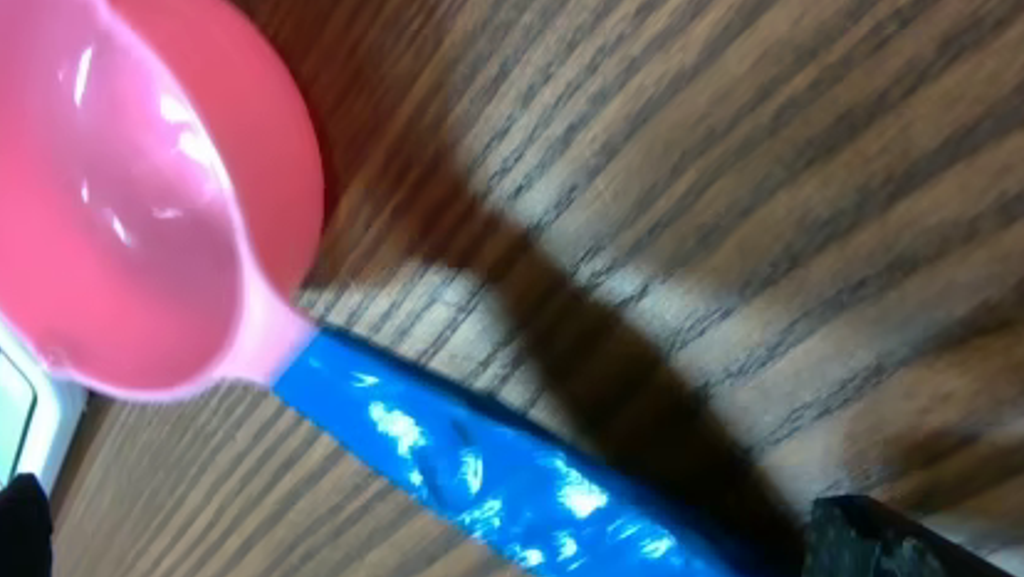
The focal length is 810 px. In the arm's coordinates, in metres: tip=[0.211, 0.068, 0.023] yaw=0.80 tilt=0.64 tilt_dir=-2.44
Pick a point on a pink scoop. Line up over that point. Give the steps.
Pink scoop: at (70, 164)
Spot straight below the gripper: (517, 456)
Gap right in the image: about -0.092 m
Gap up in the image: about 0.026 m
Image right, in the arm's axes = (cos(yaw), sin(yaw)) = (cos(0.80), sin(0.80)) = (0.697, 0.717)
Image up, in the arm's axes = (-sin(yaw), cos(yaw)) = (-0.717, 0.697)
Move = gap right * image right + gap up * image up = -0.092 * (0.697, 0.717) + 0.026 * (-0.717, 0.697) = (-0.083, -0.048) m
New position = tip + move = (0.211, 0.068) + (-0.083, -0.048) = (0.128, 0.020) m
Distance to move = sqrt((-0.083)^2 + (-0.048)^2) = 0.096 m
Lined up before the move (within 0.02 m)? 0.096 >= 0.02, so no
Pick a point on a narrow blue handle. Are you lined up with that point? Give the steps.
Narrow blue handle: at (555, 508)
Spot straight below the gripper: (517, 456)
Gap right in the image: about 0.006 m
Gap up in the image: about -0.006 m
Image right, in the arm's axes = (cos(yaw), sin(yaw)) = (cos(0.80), sin(0.80)) = (0.697, 0.717)
Image up, in the arm's axes = (-sin(yaw), cos(yaw)) = (-0.717, 0.697)
Move = gap right * image right + gap up * image up = 0.006 * (0.697, 0.717) + (-0.006) * (-0.717, 0.697) = (0.008, 0.000) m
New position = tip + move = (0.211, 0.068) + (0.008, 0.000) = (0.219, 0.068) m
Distance to move = sqrt(0.008^2 + 0.000^2) = 0.008 m
Lined up (within 0.02 m)? 0.008 < 0.02, so yes
